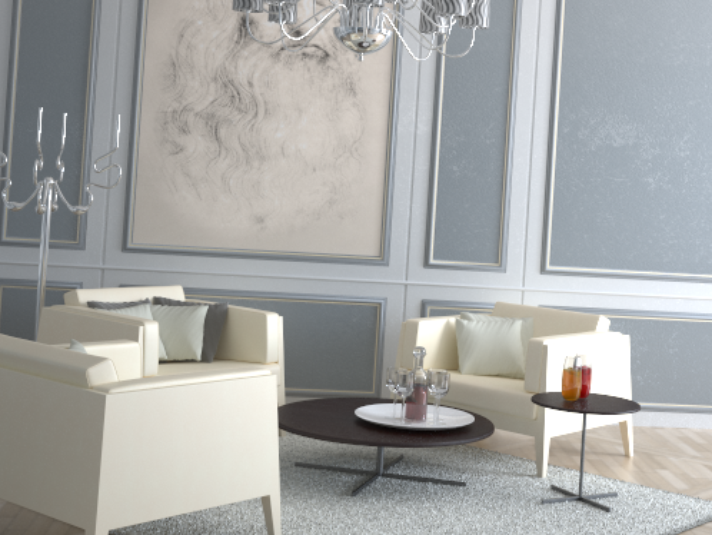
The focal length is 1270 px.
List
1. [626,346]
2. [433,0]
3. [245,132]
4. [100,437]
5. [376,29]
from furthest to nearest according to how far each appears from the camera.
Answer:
[245,132] > [626,346] > [433,0] > [376,29] > [100,437]

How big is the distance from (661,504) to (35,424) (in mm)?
2364

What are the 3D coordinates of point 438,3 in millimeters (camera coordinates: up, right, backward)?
(955, 297, -4524)

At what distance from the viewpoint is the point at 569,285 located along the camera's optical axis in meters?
6.35

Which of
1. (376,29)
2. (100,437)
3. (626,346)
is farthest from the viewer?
(626,346)

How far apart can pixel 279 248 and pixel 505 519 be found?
2185 millimetres

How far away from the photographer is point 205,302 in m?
5.90

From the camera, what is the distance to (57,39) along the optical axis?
614cm

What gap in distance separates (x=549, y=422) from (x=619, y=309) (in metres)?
1.35

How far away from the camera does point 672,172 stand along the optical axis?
20.8 feet

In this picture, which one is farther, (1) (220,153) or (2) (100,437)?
(1) (220,153)

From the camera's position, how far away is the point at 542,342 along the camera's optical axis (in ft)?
17.1

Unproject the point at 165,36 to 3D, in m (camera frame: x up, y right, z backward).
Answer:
(1.12, -0.93, -6.16)

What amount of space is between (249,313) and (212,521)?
1.47 meters

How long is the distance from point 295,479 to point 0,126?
2405 millimetres

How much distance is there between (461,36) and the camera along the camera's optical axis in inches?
245

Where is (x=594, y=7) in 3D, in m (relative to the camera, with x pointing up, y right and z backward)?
(1.30, 1.20, -6.24)

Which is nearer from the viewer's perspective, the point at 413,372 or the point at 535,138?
the point at 413,372

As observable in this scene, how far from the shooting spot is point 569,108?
6.28m

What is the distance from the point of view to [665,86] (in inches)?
248

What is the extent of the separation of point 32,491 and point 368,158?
2.87 metres

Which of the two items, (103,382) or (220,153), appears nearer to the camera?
(103,382)

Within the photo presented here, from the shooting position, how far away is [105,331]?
5.25 meters
